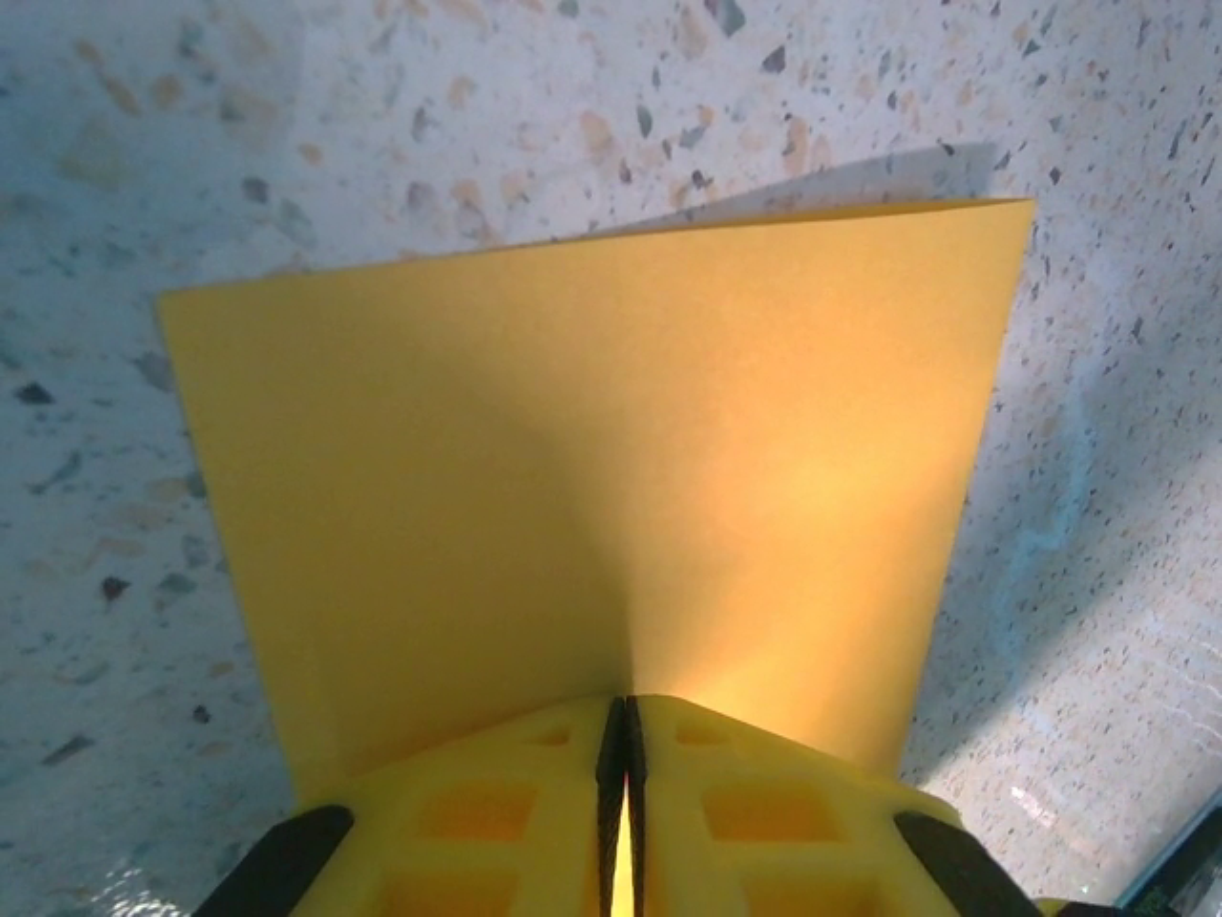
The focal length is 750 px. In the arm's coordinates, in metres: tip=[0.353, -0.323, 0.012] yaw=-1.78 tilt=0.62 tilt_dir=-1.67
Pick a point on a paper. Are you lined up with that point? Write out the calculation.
Paper: pixel (659, 463)
Spot straight below the gripper: (617, 726)
Gap right in the picture ≈ 0.005 m
Gap up in the picture ≈ 0.036 m
Picture right, in the arm's axes = (cos(yaw), sin(yaw)) = (cos(-1.78), sin(-1.78)) = (-0.208, -0.978)
Picture up, in the arm's axes = (-sin(yaw), cos(yaw)) = (0.978, -0.208)
Move = gap right · picture right + gap up · picture up = 0.005 · (-0.208, -0.978) + 0.036 · (0.978, -0.208) = (0.034, -0.012) m
Goal = tip + move = (0.353, -0.323) + (0.034, -0.012) = (0.387, -0.335) m
Length of the move = √(0.034² + (-0.012)²) = 0.036 m
Lined up (within 0.02 m)? 0.036 ≥ 0.02, so no
